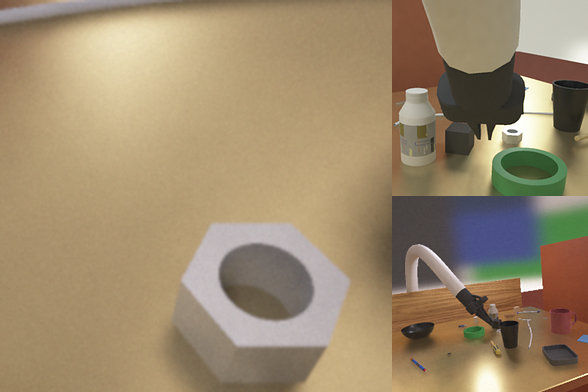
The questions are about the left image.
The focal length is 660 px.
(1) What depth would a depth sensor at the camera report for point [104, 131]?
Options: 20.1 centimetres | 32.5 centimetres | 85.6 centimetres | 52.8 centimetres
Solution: 20.1 centimetres
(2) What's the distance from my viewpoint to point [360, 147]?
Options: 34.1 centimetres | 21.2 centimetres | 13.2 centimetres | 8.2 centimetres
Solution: 21.2 centimetres
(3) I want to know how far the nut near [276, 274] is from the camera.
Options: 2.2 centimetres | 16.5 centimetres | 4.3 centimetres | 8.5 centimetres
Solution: 16.5 centimetres
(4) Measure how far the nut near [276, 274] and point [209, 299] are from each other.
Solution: 2.5 centimetres
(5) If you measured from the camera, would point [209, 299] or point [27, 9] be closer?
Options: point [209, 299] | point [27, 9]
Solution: point [209, 299]
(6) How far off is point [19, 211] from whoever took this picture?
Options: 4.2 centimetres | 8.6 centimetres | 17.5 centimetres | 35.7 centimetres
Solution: 17.5 centimetres
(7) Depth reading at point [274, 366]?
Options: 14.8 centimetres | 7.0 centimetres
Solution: 14.8 centimetres
